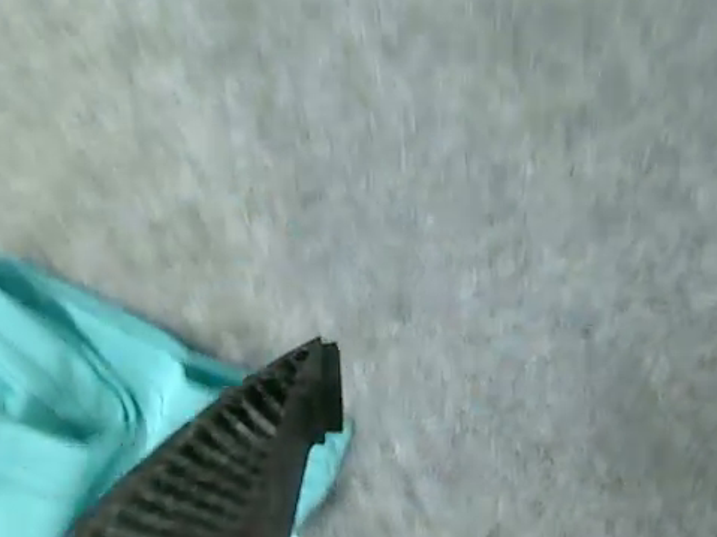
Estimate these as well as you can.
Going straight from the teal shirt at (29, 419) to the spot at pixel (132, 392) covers 3 centimetres.
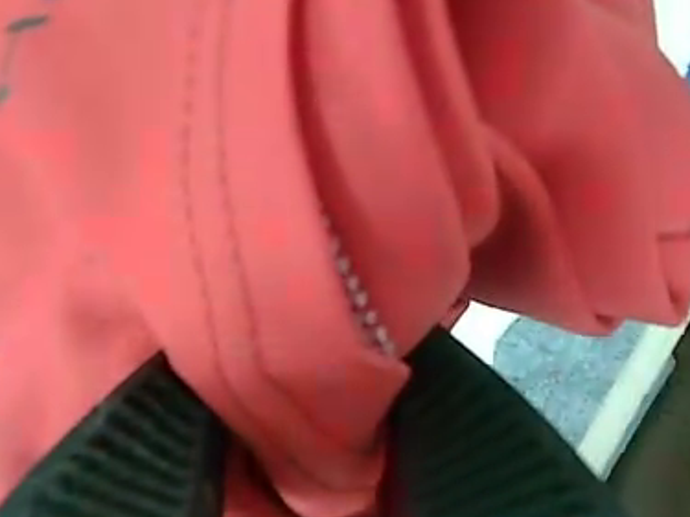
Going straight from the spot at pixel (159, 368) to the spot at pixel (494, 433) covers 4 centimetres.
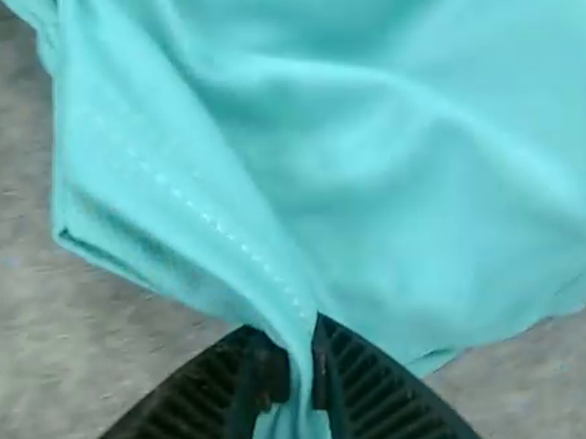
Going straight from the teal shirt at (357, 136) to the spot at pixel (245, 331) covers 7 centimetres.
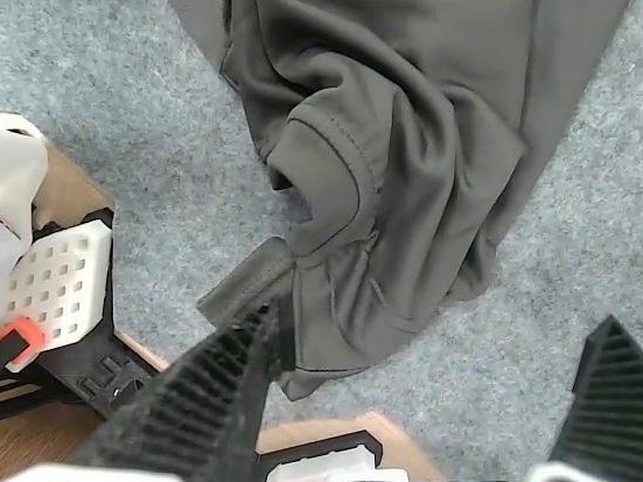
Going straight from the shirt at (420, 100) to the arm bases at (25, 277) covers 20 centimetres.
